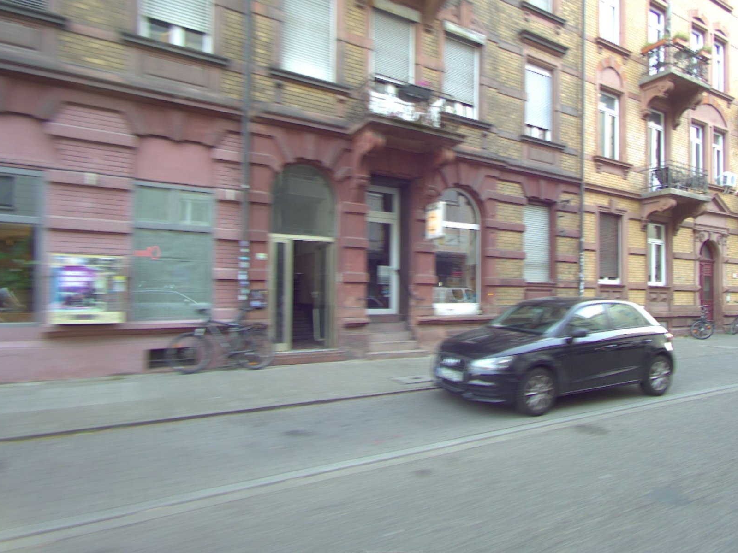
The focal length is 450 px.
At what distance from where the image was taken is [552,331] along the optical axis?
5709 millimetres

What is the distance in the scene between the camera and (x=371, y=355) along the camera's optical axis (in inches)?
362

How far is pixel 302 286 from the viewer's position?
12100 mm

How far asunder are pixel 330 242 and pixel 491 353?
4.89 meters

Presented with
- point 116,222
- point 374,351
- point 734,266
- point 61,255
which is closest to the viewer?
point 61,255

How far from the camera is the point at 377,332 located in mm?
9773

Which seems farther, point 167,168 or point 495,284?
point 495,284

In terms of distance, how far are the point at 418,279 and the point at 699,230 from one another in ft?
40.7

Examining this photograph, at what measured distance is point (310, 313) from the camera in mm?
11958

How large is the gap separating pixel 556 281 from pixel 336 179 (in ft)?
22.6

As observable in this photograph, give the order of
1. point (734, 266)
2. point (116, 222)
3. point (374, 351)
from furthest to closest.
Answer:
point (734, 266) > point (374, 351) > point (116, 222)

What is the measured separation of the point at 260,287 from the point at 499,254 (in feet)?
20.0

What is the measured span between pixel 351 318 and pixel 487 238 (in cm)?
416

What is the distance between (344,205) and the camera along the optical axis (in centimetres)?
928

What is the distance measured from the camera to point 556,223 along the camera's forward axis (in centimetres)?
1243

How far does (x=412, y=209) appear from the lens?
10.1 meters

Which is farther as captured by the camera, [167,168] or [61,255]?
[167,168]

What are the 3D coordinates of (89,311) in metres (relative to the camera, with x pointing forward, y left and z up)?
(7.16, 4.23, -0.51)

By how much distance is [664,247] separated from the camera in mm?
14899

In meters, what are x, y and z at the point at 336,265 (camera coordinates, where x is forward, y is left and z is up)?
(9.48, 0.68, 0.21)

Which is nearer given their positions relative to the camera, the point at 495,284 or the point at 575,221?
the point at 495,284

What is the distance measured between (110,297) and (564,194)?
11239 mm

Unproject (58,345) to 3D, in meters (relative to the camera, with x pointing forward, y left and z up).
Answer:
(7.19, 4.69, -1.01)
